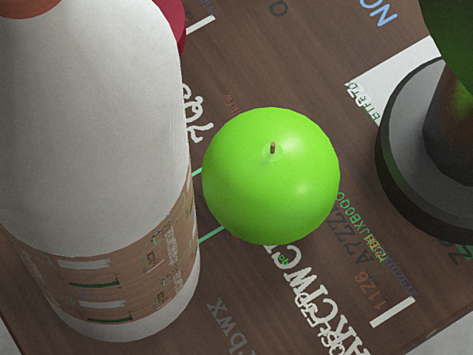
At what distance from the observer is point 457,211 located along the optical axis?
1.862 feet

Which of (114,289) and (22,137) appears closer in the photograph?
(22,137)

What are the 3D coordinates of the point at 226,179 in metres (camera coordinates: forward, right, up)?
(0.548, -0.005, -0.001)

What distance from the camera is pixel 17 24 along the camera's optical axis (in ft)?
1.036

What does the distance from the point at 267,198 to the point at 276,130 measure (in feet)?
0.118

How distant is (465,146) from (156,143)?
0.216 meters

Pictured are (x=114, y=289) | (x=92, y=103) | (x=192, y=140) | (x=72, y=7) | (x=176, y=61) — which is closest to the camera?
(x=72, y=7)

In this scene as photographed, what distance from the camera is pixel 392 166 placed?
57.9cm

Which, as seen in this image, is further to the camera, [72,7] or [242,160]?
[242,160]

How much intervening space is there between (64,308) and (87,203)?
0.165m

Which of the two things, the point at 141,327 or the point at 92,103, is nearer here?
the point at 92,103

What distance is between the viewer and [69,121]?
0.344m

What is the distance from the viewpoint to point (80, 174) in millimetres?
359

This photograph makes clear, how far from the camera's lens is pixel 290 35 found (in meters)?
0.646

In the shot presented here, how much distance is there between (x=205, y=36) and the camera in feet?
2.118

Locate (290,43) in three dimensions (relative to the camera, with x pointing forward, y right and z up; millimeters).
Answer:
(644, 32, 81)

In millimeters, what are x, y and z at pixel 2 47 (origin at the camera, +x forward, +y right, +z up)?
(326, -71, 39)

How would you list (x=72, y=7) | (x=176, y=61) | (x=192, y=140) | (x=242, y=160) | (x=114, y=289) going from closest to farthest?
1. (x=72, y=7)
2. (x=176, y=61)
3. (x=114, y=289)
4. (x=242, y=160)
5. (x=192, y=140)

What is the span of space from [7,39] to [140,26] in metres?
0.052

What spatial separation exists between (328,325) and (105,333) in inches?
4.74

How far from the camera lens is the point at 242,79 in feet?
2.083

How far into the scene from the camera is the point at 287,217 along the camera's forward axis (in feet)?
1.791

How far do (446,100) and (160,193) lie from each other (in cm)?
17.8
